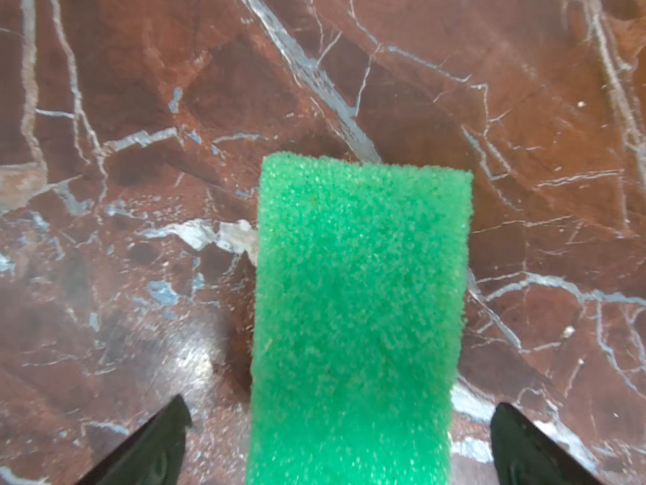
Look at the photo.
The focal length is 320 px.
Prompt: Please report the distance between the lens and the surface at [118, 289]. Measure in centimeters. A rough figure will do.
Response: around 12cm

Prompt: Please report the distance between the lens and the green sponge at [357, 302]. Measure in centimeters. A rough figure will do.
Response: around 10cm

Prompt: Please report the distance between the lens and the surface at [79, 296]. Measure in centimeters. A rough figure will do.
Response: around 12cm

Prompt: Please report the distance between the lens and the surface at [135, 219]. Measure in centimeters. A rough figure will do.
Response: around 12cm

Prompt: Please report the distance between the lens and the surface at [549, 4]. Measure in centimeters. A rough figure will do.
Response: around 12cm

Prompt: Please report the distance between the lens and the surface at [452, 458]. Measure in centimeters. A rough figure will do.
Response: around 13cm

